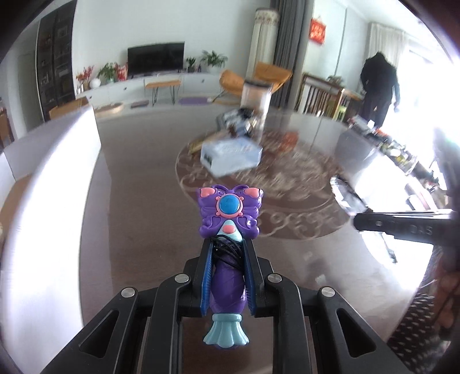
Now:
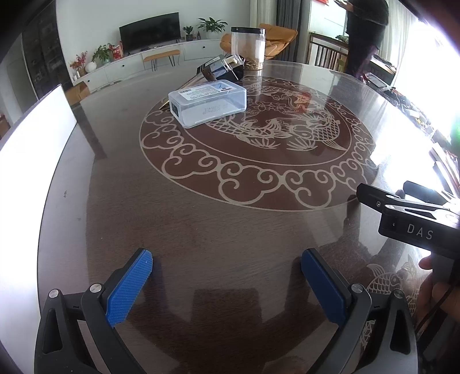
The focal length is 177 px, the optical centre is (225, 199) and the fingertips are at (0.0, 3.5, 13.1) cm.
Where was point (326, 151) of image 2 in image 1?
[316, 198]
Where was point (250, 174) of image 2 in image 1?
[266, 216]
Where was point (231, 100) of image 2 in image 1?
[250, 157]
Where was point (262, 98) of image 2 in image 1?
[269, 154]
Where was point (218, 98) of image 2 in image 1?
[242, 155]
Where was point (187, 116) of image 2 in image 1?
[219, 167]
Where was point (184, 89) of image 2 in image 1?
[214, 143]
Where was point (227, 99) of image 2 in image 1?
[247, 156]
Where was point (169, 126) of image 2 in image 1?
[202, 173]
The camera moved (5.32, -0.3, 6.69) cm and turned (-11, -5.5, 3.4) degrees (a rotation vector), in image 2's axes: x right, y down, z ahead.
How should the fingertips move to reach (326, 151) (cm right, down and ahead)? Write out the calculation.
Match in image 1: (316, 198)
Lens distortion: too large to triangulate
Estimated depth ≈ 17.4 cm
Right of the camera ≈ 11.5 cm
Down from the camera ≈ -5.5 cm
From the fingertips = (right, down, depth) − fingertips = (11.5, -5.5, 17.4) − (0.0, 3.5, 13.1) = (11.5, -9.0, 4.3) cm
Between the fingers? no
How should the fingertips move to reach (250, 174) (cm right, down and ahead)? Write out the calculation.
Match in image 1: (266, 216)
Lens distortion: small
Without the rotation = (266, 216) rotated by (11, 5.5, -3.4) degrees = (284, 179)
Shift in x = 284 − 250 = 34 px
Pixels from centre = 284 − 225 = 59 px
Depth = (focal length × move right − pixels from centre × move ahead) / shift = (177 × 5.32 − 59 × 6.69) / 34 = (941.64 − 394.71) / 34 = 546.93 / 34 = 16.1 cm
Right of the camera = (x − centre x) × depth / focal length = (250 − 225) × 16.1 / 177 = 2.3 cm
Down from the camera = (y − centre y) × depth / focal length = (174 − 199) × 16.1 / 177 = -2.3 cm
From the fingertips = (right, down, depth) − fingertips = (2.3, -2.3, 16.1) − (0.0, 3.5, 13.1) = (2.3, -5.8, 3.0) cm
Between the fingers? no
